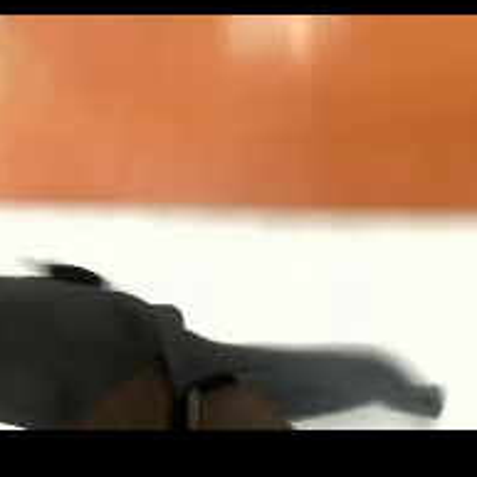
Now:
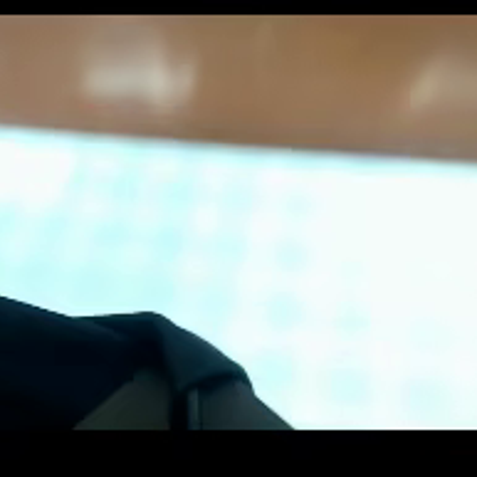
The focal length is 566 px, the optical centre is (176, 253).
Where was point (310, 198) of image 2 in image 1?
[444, 303]
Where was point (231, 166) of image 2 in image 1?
[336, 258]
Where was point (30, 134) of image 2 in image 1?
[109, 224]
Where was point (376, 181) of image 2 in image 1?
out of view
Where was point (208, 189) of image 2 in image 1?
[307, 290]
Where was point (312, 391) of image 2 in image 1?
out of view
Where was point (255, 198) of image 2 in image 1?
[368, 304]
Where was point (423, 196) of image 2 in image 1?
out of view
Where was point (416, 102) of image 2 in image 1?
out of view
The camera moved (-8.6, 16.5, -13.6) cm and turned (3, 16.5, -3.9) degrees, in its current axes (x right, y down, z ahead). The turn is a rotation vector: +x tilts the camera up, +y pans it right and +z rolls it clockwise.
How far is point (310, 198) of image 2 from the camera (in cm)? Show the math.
In image 1: (444, 303)
Lens distortion: small
With the camera's turn undone = (444, 303) rotated by (-3, -16.5, 3.9) degrees = (261, 339)
Parallax in y = 339 - 198 = 141 px
Pixels from centre = 339 - 253 = 86 px
Depth = (focal length * move down - pixels from centre * move ahead) / parallax = (566 * 16.5 - 86 * (-13.6)) / 141 = (9339 - (-1169.6)) / 141 = 10508.6 / 141 = 74.5 cm
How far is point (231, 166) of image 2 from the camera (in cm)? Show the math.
In image 1: (336, 258)
Lens distortion: small
With the camera's turn undone = (336, 258) rotated by (-3, -16.5, 3.9) degrees = (168, 292)
Parallax in y = 292 - 166 = 126 px
Pixels from centre = 292 - 253 = 39 px
Depth = (focal length * move down - pixels from centre * move ahead) / parallax = (566 * 16.5 - 39 * (-13.6)) / 126 = (9339 - (-530.4)) / 126 = 9869.4 / 126 = 78.3 cm
